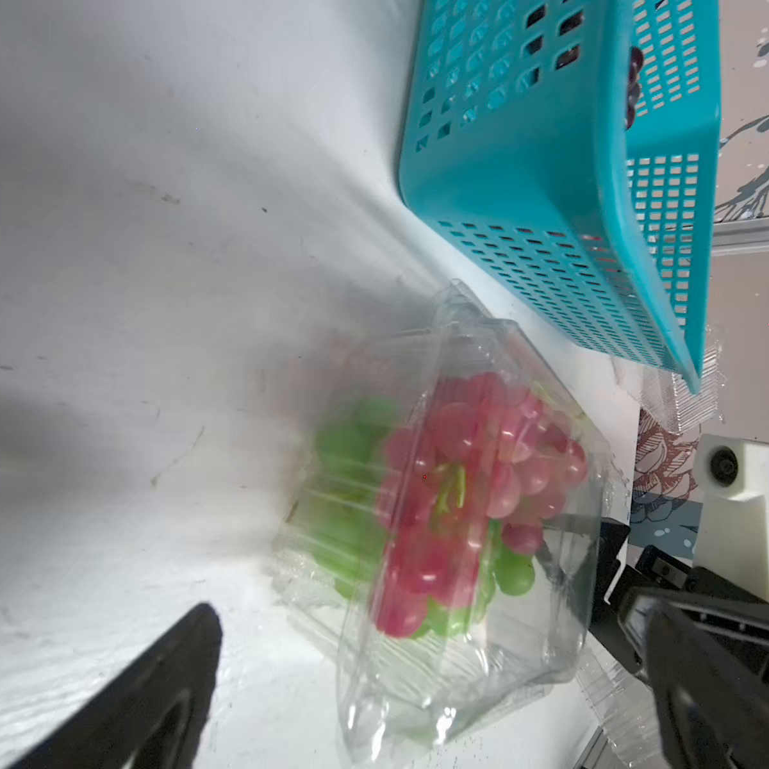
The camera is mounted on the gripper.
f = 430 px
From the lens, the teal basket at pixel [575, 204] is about 13.8 centimeters away.
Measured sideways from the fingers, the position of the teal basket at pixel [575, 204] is 4.6 centimeters to the right.
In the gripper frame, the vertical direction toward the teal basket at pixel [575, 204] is up.
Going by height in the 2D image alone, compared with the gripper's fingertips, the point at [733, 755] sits lower.
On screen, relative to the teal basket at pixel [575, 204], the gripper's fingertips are lower.
